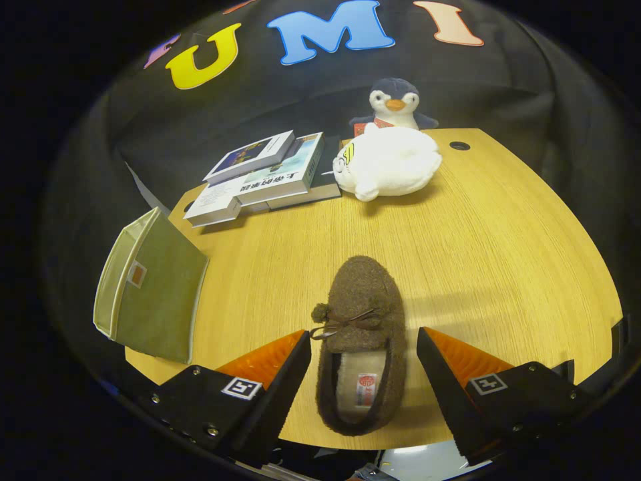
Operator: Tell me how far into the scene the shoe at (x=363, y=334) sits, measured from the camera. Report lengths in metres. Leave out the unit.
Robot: 0.181
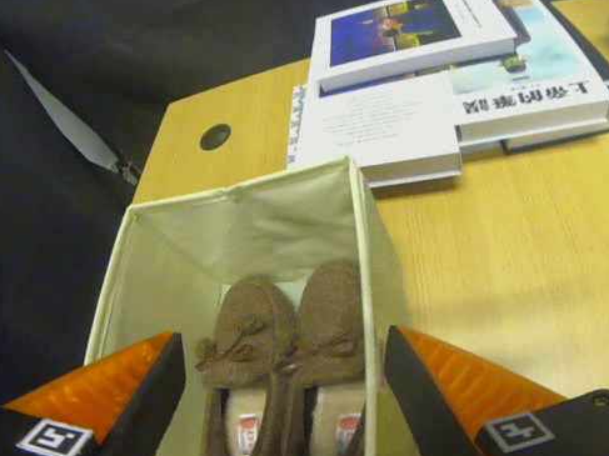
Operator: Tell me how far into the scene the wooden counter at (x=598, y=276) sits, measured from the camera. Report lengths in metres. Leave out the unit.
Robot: 0.295
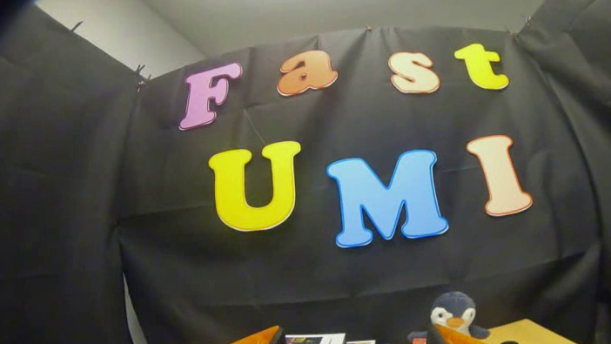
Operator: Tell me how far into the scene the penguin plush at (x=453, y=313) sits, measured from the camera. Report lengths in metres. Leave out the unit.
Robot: 0.458
